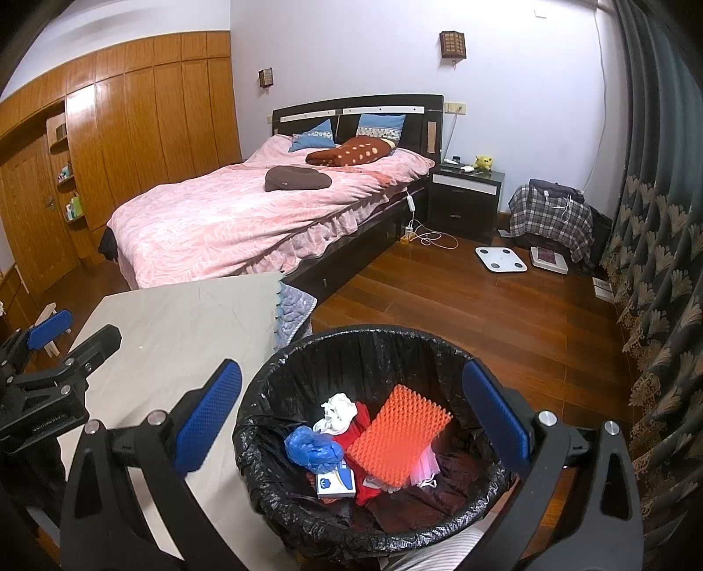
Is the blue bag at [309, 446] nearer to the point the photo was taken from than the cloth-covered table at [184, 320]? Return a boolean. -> true
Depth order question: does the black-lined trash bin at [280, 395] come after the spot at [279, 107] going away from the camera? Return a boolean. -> false
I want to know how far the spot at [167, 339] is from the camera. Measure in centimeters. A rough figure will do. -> Somewhere near 43 centimeters.
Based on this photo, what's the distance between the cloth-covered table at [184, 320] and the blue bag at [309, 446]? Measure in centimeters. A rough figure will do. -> Approximately 36 centimeters.
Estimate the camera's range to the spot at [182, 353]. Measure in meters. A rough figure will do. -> Around 0.40 meters.
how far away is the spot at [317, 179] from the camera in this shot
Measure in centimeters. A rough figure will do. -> It's roughly 118 centimeters from the lens.
